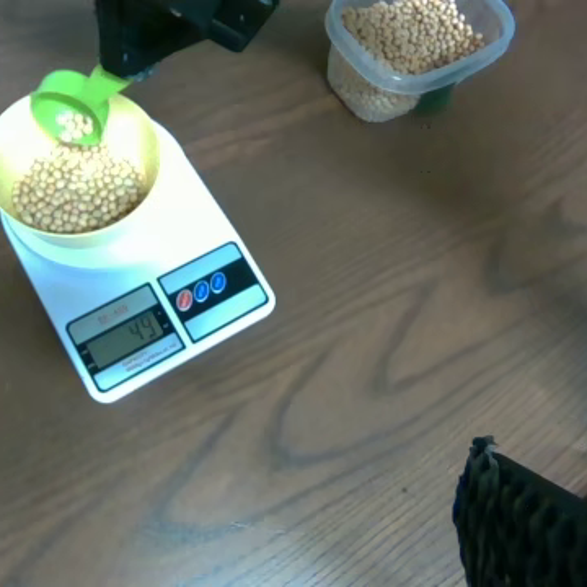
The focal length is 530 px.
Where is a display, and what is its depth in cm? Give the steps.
Pixel: (137, 331)
Endpoints: (91, 357), (157, 321)
Size in pixels = √((157 - 91)² + (357 - 321)²) = 75 px
True size ≈ 5.2 cm
Distance from the camera = focal length · true size / size in pixels = 530 · 5.2 / 75 = 36.7 cm
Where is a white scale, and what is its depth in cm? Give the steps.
Pixel: (152, 295)
Endpoints: (49, 314), (223, 214)
Size in pixels = √((223 - 49)² + (314 - 214)²) = 201 px
True size ≈ 14.8 cm
Distance from the camera = focal length · true size / size in pixels = 530 · 14.8 / 201 = 39.0 cm
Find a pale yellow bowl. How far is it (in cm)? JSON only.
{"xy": [18, 144], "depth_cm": 37.6}
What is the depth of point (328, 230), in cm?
44.0
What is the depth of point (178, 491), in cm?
35.3
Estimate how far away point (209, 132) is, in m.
0.466
